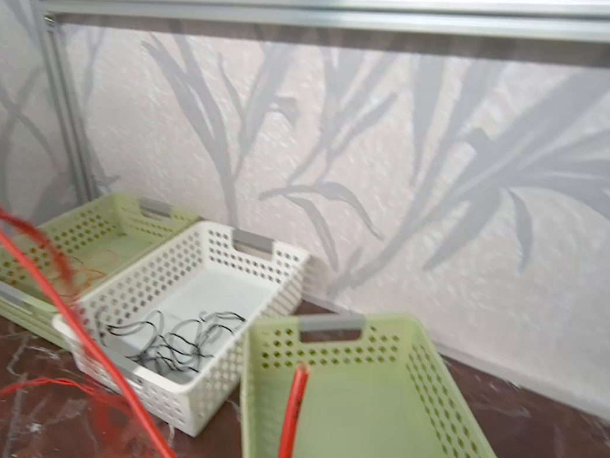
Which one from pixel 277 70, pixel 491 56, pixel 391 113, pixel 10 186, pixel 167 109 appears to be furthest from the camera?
pixel 10 186

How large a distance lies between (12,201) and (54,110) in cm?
19.1

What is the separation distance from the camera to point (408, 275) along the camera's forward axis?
589 millimetres

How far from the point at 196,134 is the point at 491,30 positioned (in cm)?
45.6

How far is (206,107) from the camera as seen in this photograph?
0.649m

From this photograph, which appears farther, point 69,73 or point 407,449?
point 69,73

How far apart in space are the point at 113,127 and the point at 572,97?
0.739 m

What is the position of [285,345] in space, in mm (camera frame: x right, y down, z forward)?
(-26, 134, 478)

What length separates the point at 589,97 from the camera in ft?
1.397

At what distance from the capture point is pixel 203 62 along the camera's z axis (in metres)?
0.620

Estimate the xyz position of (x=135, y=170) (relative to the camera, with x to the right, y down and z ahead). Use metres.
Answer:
(-0.345, -0.108, 0.786)

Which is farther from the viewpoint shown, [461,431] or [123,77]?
[123,77]

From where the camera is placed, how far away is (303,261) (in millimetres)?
575

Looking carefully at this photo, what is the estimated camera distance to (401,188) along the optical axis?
0.550 m

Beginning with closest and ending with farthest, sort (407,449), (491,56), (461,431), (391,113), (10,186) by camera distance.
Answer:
(461,431) → (407,449) → (491,56) → (391,113) → (10,186)

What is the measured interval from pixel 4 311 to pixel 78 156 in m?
0.385

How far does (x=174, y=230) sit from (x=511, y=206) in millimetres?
542

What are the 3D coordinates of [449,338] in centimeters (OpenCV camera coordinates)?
(20.9, 15.3, 59.1)

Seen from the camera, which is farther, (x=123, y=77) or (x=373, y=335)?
(x=123, y=77)

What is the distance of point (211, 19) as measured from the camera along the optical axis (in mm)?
543

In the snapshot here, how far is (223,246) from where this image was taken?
2.184 feet

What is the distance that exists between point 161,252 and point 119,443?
0.262 meters

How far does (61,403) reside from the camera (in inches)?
17.48
